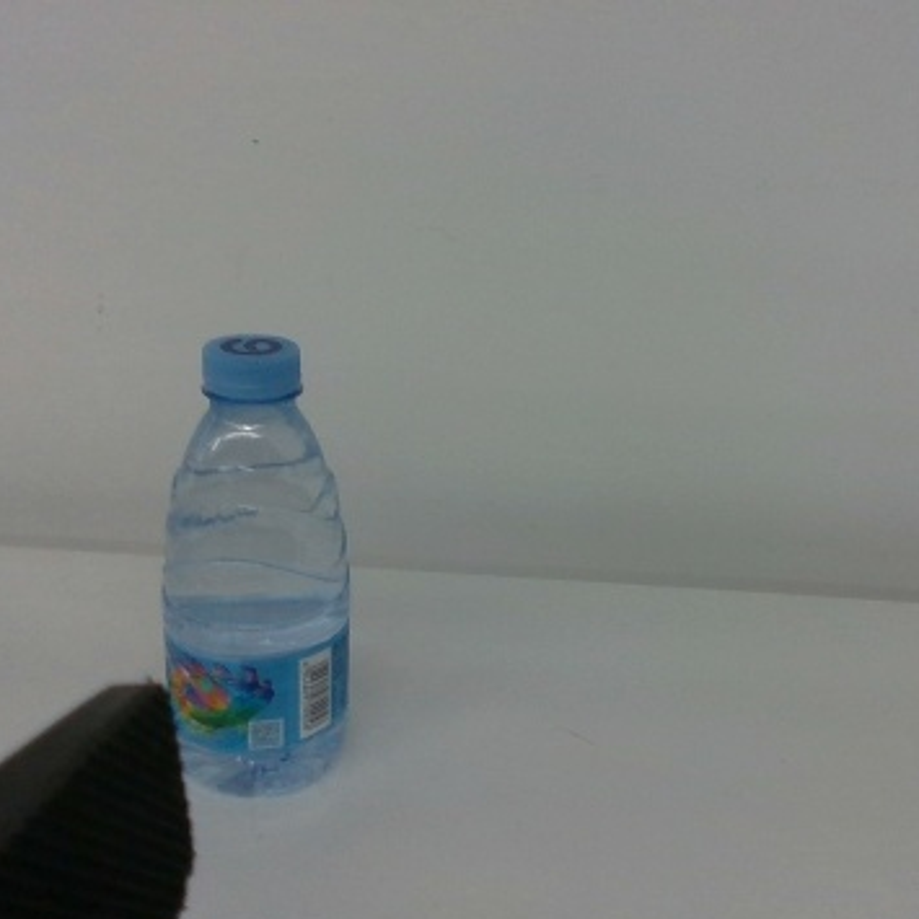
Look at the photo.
Question: Should the TCP slide left or right to align with the bottle?
[A] right [B] left
Answer: B

Question: Forward gap along the gripper's pointing direction between gripper tips and the bottle?
[A] 414mm [B] 281mm
Answer: B

